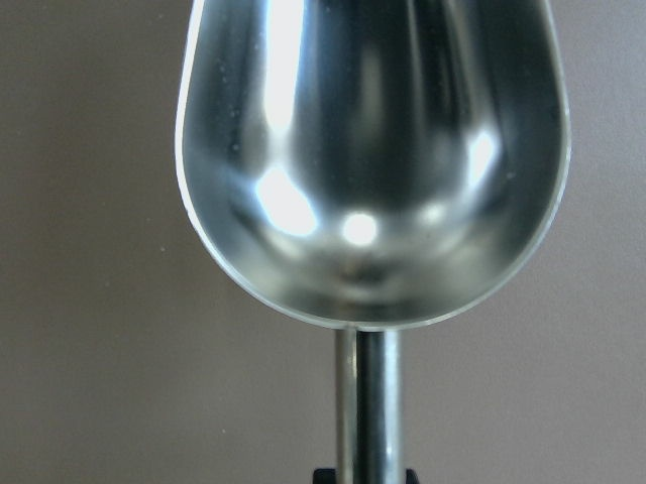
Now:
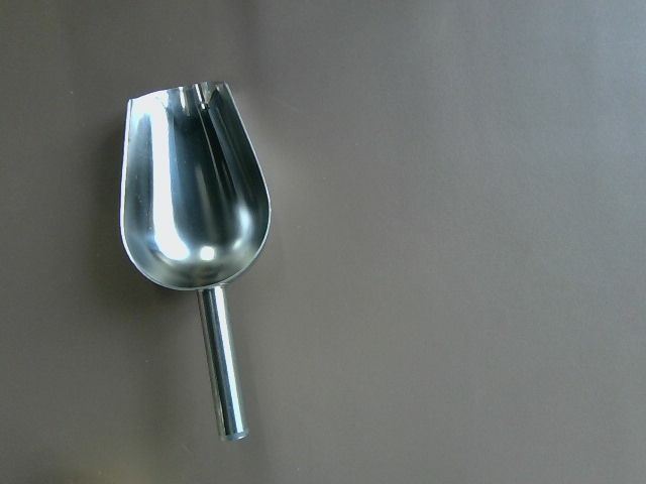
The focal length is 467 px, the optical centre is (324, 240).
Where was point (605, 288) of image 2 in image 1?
out of view
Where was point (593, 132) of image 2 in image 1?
out of view
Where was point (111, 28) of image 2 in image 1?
out of view
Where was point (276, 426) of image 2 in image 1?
out of view
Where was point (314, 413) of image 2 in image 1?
out of view
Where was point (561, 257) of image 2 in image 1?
out of view
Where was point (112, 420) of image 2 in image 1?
out of view
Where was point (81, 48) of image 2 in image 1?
out of view
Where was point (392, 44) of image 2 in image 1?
out of view
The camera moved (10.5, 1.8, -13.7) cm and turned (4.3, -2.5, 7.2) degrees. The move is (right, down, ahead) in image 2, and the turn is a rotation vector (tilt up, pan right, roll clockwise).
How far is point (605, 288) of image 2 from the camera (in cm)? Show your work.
In image 1: out of view, so can't triangulate
Depth by eye: about 33.3 cm
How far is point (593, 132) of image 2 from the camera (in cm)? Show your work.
In image 1: out of view, so can't triangulate
Depth by eye: about 32.9 cm
